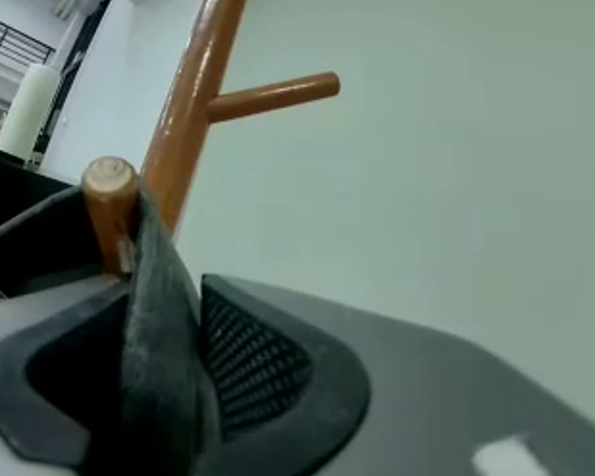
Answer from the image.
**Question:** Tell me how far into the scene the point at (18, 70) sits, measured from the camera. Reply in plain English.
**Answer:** The point at (18, 70) sits 353.4 cm from the camera.

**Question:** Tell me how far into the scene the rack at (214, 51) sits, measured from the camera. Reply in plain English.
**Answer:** The rack at (214, 51) sits 15.3 cm from the camera.

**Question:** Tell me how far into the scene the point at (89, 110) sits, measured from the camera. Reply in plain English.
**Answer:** The point at (89, 110) sits 166.6 cm from the camera.

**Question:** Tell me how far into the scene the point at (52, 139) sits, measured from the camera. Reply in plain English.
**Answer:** The point at (52, 139) sits 213.7 cm from the camera.

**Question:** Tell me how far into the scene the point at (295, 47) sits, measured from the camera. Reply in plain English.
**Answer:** The point at (295, 47) sits 100.0 cm from the camera.

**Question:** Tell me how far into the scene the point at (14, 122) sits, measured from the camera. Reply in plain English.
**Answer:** The point at (14, 122) sits 28.0 cm from the camera.

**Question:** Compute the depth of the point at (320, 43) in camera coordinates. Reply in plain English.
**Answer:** The point at (320, 43) lies at roughly 94.7 cm from the camera.

